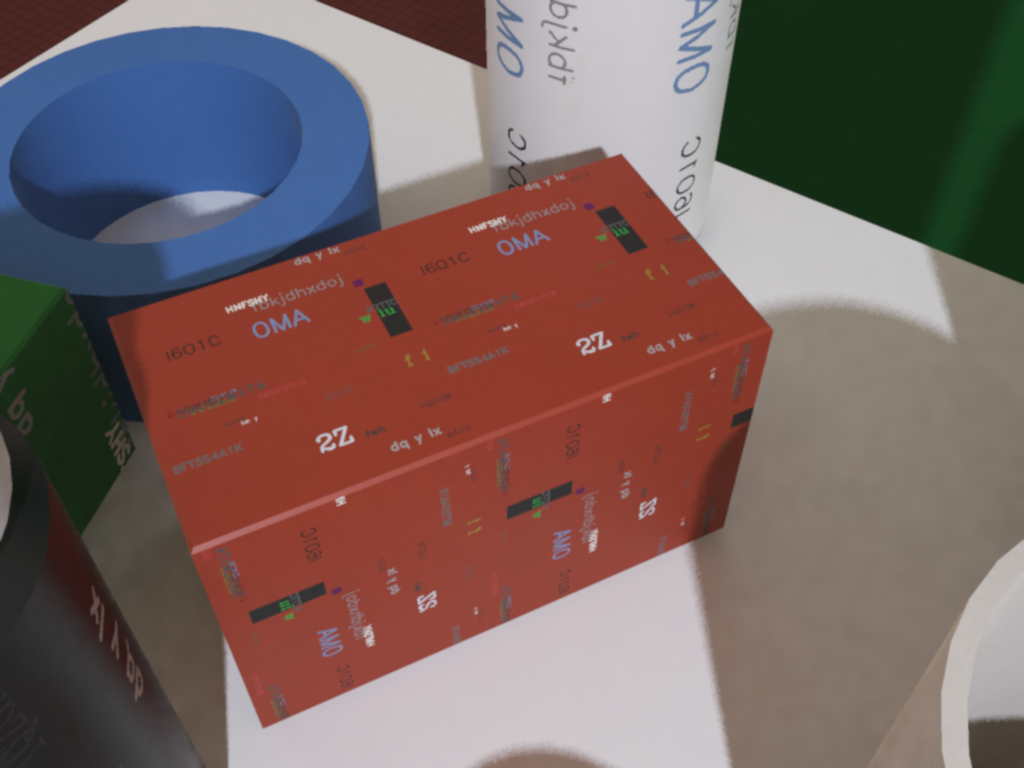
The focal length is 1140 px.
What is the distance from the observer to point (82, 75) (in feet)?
1.058

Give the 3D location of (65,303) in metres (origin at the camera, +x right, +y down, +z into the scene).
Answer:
(-0.099, -0.018, 0.252)

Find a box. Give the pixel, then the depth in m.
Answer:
(444, 424), 0.210 m

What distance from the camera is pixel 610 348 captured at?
22.2 centimetres

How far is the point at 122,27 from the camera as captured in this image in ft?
1.387

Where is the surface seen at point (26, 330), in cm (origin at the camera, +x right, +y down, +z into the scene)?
(-10.3, -1.1, 24.3)

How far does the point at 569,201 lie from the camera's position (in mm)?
250

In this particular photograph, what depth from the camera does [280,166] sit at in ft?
1.134

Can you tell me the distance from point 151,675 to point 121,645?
0.071ft

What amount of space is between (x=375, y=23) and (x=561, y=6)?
1931 mm

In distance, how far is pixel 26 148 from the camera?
30.9 cm

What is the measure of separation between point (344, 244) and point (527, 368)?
0.169 feet

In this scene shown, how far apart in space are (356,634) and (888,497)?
13.8 cm

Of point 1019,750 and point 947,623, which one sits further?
point 947,623

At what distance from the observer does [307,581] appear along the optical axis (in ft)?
0.706

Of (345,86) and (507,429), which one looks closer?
(507,429)

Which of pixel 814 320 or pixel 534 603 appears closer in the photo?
pixel 534 603

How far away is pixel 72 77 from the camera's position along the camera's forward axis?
32.2cm
